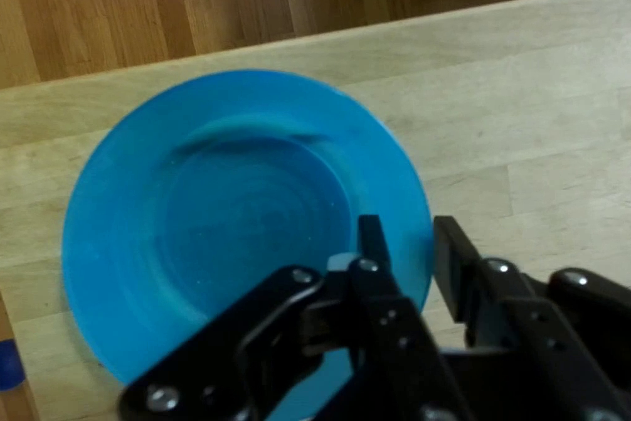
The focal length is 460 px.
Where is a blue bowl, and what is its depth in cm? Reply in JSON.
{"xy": [236, 174], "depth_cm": 19.2}
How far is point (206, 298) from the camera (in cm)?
19.5
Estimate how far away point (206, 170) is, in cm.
19.0
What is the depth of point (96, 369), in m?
0.20
